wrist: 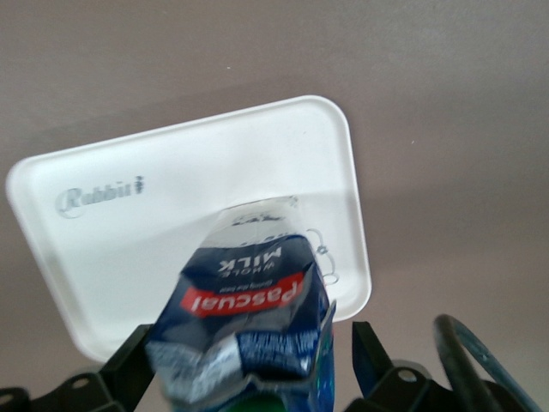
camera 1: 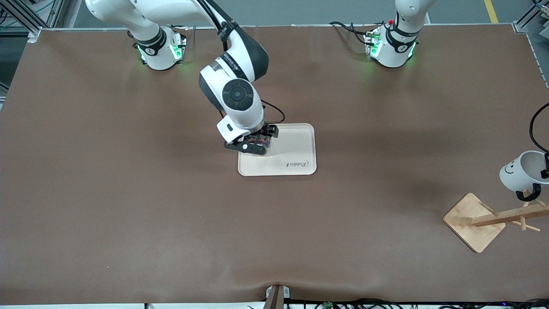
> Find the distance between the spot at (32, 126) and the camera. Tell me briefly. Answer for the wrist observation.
Estimated at 28.9 centimeters.
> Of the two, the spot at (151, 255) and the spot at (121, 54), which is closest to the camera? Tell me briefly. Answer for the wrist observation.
Closer: the spot at (121, 54)
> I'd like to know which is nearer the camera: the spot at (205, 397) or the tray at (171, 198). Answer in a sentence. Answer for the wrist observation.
Pretty sure it's the spot at (205, 397).
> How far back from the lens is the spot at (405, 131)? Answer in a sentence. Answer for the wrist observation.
The spot at (405, 131) sits about 29.6 centimeters away.
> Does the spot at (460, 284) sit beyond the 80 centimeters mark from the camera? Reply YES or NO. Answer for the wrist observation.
NO
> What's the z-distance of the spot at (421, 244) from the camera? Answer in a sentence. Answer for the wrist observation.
It's roughly 32.8 centimeters from the lens.
